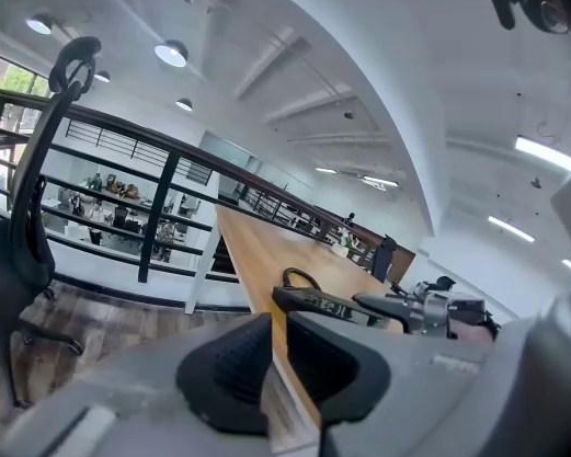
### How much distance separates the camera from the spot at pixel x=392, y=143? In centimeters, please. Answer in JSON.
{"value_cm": 167.6}

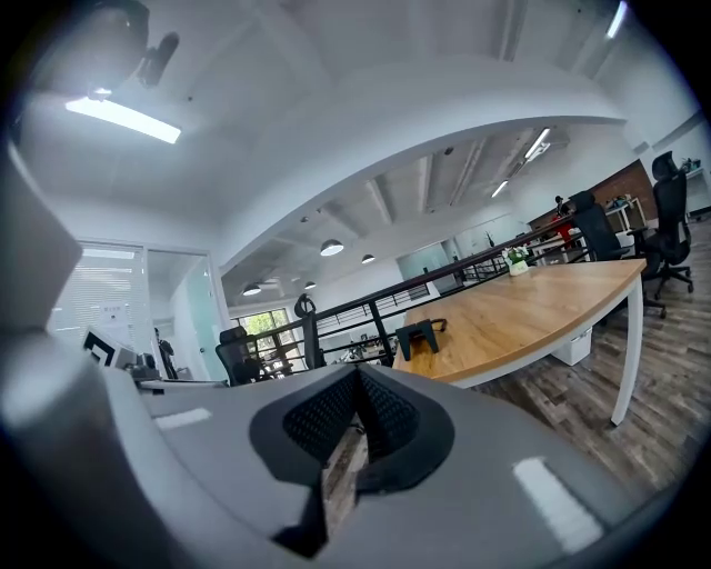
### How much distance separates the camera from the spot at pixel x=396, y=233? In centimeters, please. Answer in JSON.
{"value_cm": 651.6}

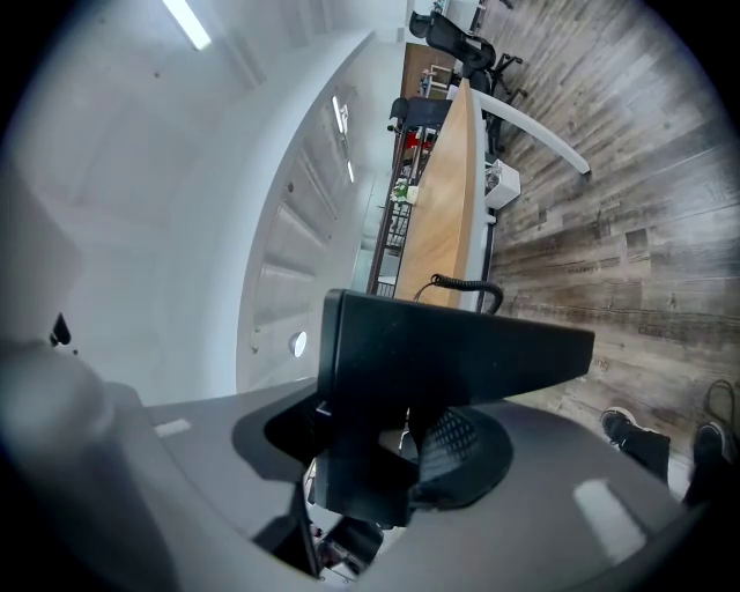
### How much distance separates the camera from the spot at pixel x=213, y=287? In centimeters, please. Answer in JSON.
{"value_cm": 148.3}

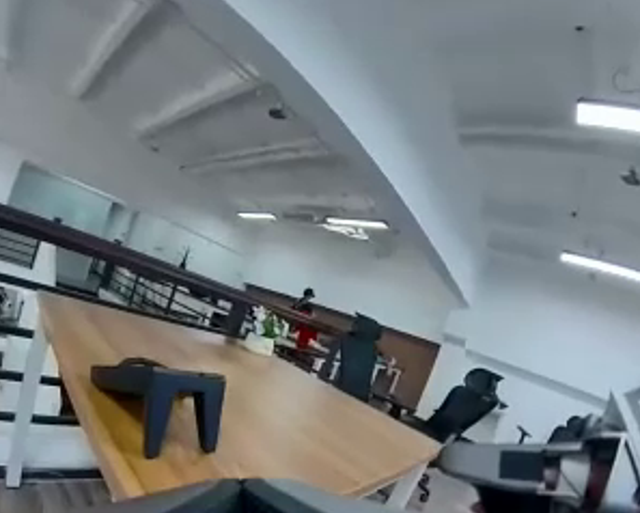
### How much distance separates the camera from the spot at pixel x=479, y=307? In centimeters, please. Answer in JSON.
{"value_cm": 522.8}

